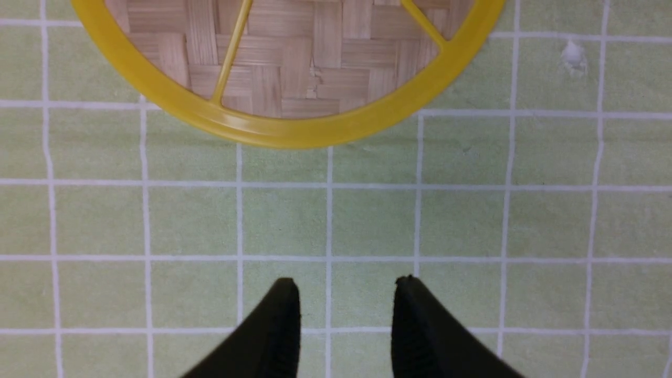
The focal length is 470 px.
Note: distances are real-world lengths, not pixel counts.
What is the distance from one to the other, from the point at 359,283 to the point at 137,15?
6.81 inches

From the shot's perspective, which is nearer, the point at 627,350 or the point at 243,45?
the point at 243,45

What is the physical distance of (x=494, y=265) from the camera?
0.855ft

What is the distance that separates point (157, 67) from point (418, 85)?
12.7cm

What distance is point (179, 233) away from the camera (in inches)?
9.83

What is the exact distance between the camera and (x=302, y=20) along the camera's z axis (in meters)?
0.230

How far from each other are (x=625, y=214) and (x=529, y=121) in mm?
75

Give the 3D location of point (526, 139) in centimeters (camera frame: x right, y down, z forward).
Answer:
(10.1, -3.0, 25.4)

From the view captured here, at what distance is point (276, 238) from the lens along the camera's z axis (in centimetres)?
25.3

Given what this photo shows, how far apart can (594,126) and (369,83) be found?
4.93 inches

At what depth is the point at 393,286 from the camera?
25.9 centimetres

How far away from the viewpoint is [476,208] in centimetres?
25.6

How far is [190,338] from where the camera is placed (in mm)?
256

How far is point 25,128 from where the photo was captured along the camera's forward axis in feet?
0.788

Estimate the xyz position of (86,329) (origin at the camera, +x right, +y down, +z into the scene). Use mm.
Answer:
(-133, 71, 252)

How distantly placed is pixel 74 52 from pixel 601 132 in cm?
27.6

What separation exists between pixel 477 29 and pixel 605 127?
90mm

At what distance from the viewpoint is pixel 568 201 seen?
0.259 metres

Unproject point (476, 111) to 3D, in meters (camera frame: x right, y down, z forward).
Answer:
(0.073, -0.044, 0.251)
